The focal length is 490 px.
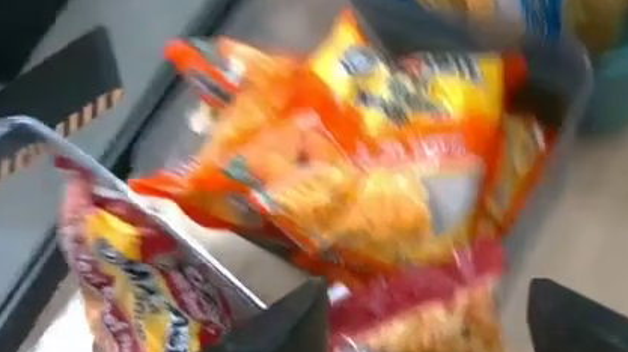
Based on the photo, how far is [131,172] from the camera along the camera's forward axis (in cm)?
38.4

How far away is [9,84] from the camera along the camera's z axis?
7.345ft

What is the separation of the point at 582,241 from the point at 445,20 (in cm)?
12.9

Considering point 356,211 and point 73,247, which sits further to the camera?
point 73,247

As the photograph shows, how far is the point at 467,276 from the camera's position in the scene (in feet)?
0.467

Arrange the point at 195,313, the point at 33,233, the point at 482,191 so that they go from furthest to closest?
the point at 33,233 > the point at 195,313 > the point at 482,191

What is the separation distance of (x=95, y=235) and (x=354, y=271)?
127 millimetres

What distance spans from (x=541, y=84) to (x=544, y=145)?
0.028 meters

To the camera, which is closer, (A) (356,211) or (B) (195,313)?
(A) (356,211)

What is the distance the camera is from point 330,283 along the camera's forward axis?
226 mm

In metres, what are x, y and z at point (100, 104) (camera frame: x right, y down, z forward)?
(-0.764, -0.254, 1.921)

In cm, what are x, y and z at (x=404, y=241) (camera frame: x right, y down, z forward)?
(3.7, 2.7, 19.6)

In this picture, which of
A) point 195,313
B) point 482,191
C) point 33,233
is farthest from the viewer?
point 33,233

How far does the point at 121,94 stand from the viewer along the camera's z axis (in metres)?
1.901

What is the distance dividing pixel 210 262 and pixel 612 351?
18.8 centimetres

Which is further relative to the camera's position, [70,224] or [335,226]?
[70,224]

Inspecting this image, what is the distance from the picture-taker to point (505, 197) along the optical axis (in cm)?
20.8

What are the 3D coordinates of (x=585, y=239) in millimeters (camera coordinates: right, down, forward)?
(136, 32, 227)

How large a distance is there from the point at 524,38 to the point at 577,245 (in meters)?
0.105

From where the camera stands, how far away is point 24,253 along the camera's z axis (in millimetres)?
361

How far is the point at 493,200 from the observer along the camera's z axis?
0.679 ft

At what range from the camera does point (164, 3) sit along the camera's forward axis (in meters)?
2.095

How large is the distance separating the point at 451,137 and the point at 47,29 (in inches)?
100.52
